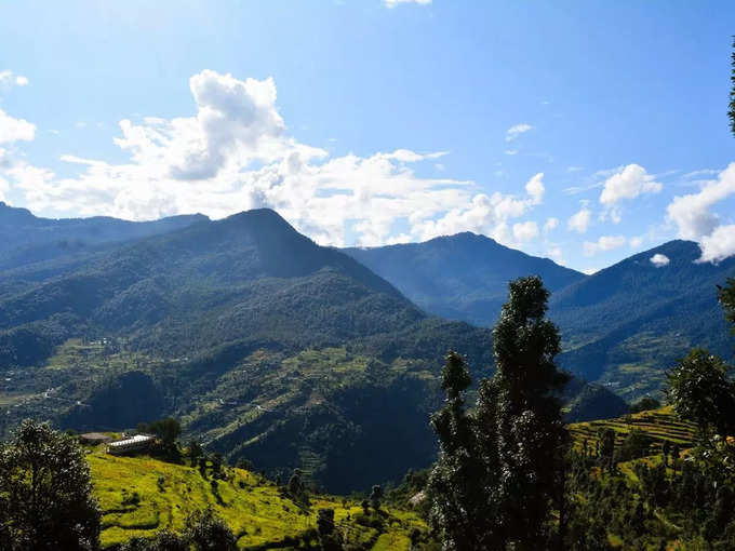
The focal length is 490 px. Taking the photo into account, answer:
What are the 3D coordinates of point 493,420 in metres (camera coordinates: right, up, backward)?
(7.94, -9.16, -31.00)

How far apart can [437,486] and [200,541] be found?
30.3 metres

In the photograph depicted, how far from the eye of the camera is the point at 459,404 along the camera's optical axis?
109 ft

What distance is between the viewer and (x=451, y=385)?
35062 mm

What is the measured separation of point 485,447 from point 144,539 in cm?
4441

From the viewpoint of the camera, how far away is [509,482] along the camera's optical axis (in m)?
26.6

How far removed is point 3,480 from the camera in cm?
3291

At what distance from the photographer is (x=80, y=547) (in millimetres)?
33844

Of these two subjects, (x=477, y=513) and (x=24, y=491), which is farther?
(x=24, y=491)

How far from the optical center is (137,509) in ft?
262

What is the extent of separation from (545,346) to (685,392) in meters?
9.34

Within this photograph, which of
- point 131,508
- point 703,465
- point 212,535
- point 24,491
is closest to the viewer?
point 703,465

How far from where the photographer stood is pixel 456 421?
32906mm

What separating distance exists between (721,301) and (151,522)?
8219 centimetres

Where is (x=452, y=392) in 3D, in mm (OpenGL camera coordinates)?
(5974, -8257, -34625)

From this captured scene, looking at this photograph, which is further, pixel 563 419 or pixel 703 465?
pixel 563 419

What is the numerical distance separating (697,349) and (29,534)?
39.8 meters

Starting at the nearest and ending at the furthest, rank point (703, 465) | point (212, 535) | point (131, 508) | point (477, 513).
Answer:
1. point (703, 465)
2. point (477, 513)
3. point (212, 535)
4. point (131, 508)

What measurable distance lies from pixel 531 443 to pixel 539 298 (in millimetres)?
8347

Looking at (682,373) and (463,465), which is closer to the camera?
(682,373)

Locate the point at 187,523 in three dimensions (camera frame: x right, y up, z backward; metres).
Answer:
(-18.64, -25.69, -50.94)

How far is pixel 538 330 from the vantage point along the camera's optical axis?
28844 millimetres

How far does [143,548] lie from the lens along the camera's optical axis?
50.5 meters
